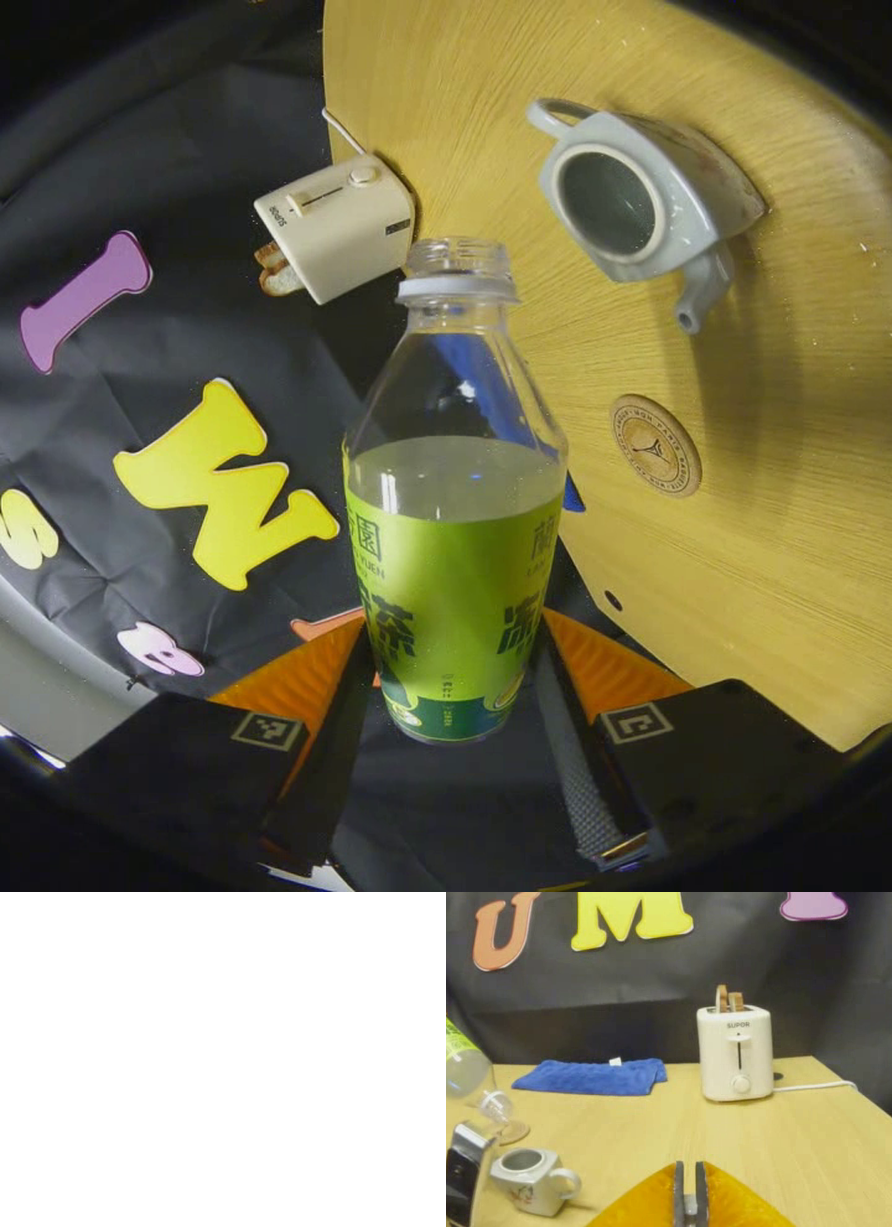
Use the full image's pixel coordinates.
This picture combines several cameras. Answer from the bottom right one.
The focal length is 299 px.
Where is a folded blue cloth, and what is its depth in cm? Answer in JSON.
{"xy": [589, 1075], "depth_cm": 64.8}
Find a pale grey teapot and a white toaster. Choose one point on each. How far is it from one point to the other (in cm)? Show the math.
Pale grey teapot: at (532, 1177), depth ≈ 19.2 cm
White toaster: at (736, 1053), depth ≈ 47.6 cm
Gap in the image plane ≈ 22.4 cm
Depth gap = 47.6 − 19.2 = 28.4 cm
Straight-line distance = √(gap in the image plane² + depth gap²) = √(22.4² + 28.4²) = 36.2 cm
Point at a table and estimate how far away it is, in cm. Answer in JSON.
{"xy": [842, 1177], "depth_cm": 23.9}
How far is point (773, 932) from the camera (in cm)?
62.5
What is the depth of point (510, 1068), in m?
0.796
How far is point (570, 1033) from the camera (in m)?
0.795
